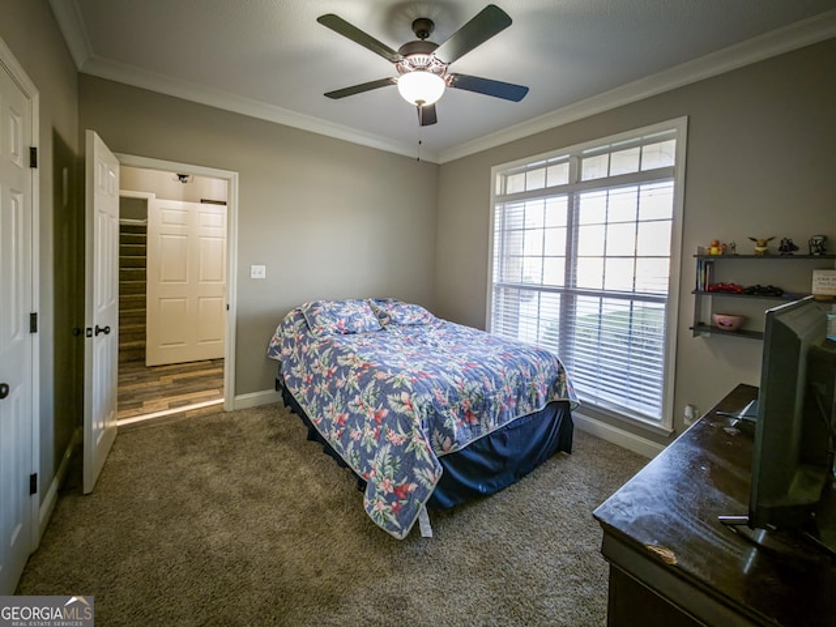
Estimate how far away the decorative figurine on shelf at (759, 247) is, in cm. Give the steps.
Opposite edges: (748, 238), (774, 238)
Actual size: about 15.0 cm
Apparent size = 774 - 748 = 26 px
Focal length: about 390 px
Depth = focal length * actual size / apparent size = 390 * 15.0 / 26 = 225.0 cm
